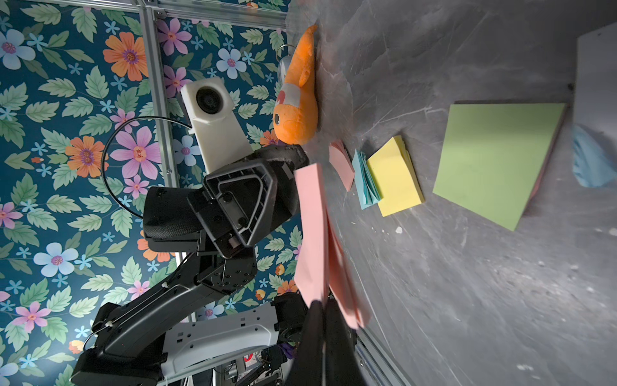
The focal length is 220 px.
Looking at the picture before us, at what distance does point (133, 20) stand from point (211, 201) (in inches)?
27.42

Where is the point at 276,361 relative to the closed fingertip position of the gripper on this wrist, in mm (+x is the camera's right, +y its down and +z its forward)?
(-84, 268, 330)

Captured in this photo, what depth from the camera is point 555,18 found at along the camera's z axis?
4.85 inches

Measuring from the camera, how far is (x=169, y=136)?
0.619 m

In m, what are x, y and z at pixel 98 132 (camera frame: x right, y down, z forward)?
(-0.584, -0.137, 0.571)

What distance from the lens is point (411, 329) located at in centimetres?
27.5

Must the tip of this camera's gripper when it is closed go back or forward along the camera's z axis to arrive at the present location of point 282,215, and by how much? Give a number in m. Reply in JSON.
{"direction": "forward", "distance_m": 0.112}

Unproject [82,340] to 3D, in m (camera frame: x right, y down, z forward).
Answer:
(-0.678, 0.406, 0.621)

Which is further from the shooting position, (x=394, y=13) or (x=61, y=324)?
(x=61, y=324)

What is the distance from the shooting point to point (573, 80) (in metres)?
0.120

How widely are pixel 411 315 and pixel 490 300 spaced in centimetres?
11.7

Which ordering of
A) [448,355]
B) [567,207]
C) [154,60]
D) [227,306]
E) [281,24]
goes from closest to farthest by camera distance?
[567,207] < [448,355] < [154,60] < [281,24] < [227,306]

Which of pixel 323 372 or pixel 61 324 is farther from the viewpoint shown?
pixel 61 324

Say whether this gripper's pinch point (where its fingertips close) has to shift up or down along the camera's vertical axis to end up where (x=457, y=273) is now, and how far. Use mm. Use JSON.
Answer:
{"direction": "down", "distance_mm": 24}

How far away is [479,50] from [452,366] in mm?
274

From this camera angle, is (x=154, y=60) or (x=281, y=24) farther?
(x=281, y=24)

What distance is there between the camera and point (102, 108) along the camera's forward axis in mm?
569

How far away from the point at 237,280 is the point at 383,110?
0.280 meters

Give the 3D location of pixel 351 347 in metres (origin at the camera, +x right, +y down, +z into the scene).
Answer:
(0.010, 0.047, 0.068)

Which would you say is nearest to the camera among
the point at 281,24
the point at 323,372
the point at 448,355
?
the point at 323,372

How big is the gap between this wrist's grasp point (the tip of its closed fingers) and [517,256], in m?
0.155

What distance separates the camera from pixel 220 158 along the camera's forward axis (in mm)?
196

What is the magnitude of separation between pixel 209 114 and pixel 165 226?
0.118 metres

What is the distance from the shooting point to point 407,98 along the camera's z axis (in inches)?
9.32

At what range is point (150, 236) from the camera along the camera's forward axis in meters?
0.214

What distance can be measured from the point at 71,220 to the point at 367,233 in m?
0.765

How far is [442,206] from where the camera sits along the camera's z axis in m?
0.211
